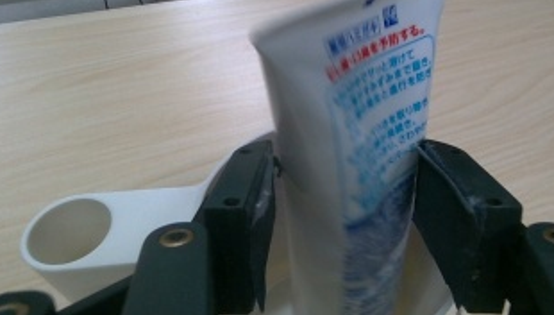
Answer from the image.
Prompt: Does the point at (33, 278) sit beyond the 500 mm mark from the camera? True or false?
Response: False.

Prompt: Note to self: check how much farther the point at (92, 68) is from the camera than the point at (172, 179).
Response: I'd say 76 mm.

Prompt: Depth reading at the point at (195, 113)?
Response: That's 282 mm.

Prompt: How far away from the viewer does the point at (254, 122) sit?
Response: Around 277 mm.

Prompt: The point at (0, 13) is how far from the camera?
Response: 1157 mm.

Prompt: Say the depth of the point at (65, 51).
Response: I'd estimate 333 mm.

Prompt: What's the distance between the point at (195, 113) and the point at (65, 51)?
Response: Estimated: 141 mm.

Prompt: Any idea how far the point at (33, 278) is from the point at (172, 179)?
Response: About 83 mm apart.

